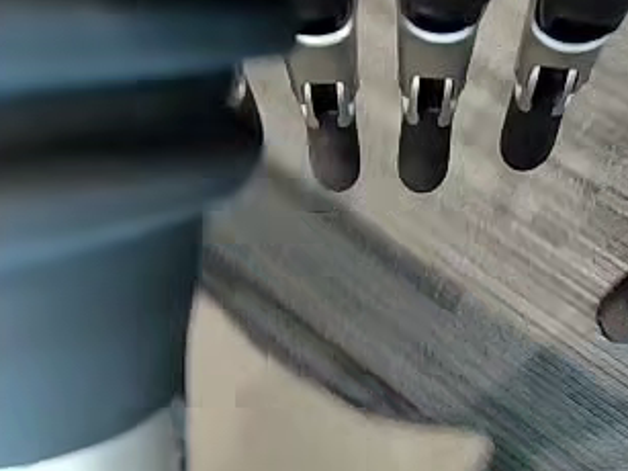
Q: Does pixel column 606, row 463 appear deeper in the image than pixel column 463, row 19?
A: yes
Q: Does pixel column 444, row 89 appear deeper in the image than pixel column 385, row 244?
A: no
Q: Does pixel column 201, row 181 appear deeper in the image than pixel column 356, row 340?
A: no
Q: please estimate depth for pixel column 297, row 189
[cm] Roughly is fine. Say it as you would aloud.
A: sixty-nine centimetres
